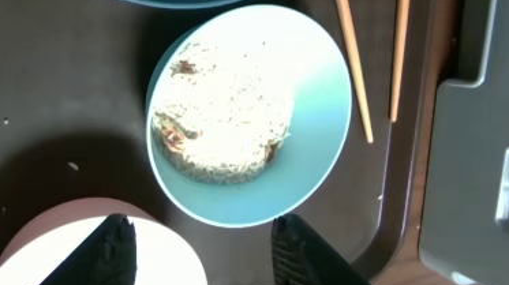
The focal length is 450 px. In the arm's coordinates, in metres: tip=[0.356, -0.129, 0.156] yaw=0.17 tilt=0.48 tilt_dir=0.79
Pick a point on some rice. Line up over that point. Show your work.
Rice: pixel (225, 101)
Where the gripper would land: (82, 91)
Gap right in the picture ≈ 0.081 m
Gap up in the picture ≈ -0.010 m
Picture right, in the arm's axes = (cos(yaw), sin(yaw)) = (cos(0.17), sin(0.17)) = (0.986, 0.169)
Picture up, in the arm's axes = (-sin(yaw), cos(yaw)) = (-0.169, 0.986)
Move = gap right · picture right + gap up · picture up = 0.081 · (0.986, 0.169) + (-0.010) · (-0.169, 0.986) = (0.082, 0.004) m
Goal = tip + move = (0.356, -0.129) + (0.082, 0.004) = (0.438, -0.125) m
Length of the move = √(0.082² + 0.004²) = 0.082 m
Lined up before the move (within 0.02 m)? 0.082 ≥ 0.02, so no
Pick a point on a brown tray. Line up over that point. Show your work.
Brown tray: pixel (55, 47)
Where the gripper would land: (82, 91)
Gap right in the picture ≈ -0.013 m
Gap up in the picture ≈ 0.025 m
Picture right, in the arm's axes = (cos(yaw), sin(yaw)) = (cos(0.17), sin(0.17)) = (0.986, 0.169)
Picture up, in the arm's axes = (-sin(yaw), cos(yaw)) = (-0.169, 0.986)
Move = gap right · picture right + gap up · picture up = -0.013 · (0.986, 0.169) + 0.025 · (-0.169, 0.986) = (-0.017, 0.022) m
Goal = tip + move = (0.356, -0.129) + (-0.017, 0.022) = (0.339, -0.107) m
Length of the move = √((-0.017)² + 0.022²) = 0.028 m
Lined up before the move (within 0.02 m)? 0.028 ≥ 0.02, so no
